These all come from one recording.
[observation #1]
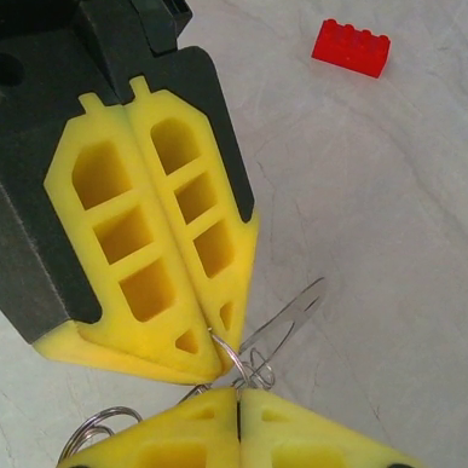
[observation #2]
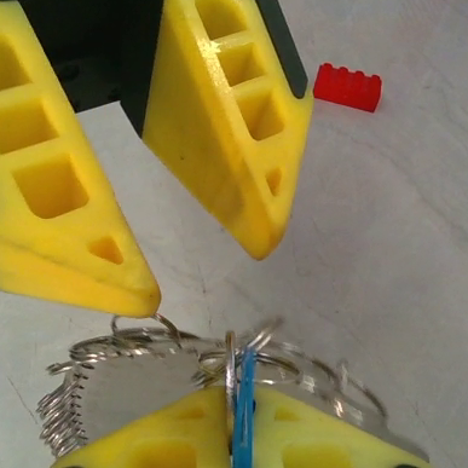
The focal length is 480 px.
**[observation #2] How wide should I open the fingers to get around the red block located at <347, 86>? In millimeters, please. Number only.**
35

